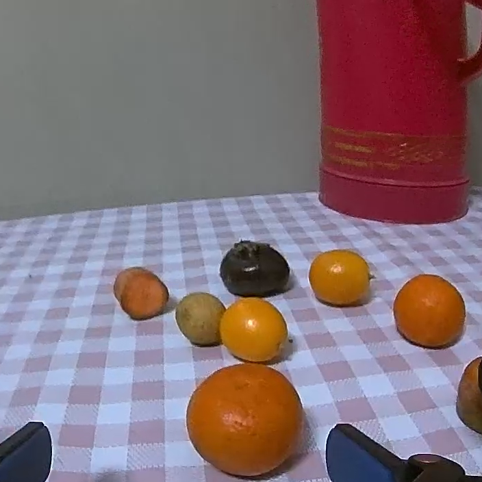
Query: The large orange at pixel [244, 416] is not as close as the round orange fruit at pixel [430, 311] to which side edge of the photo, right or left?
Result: right
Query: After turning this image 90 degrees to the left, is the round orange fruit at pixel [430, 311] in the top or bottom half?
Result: top
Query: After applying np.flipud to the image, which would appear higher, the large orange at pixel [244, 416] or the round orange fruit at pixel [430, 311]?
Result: the large orange
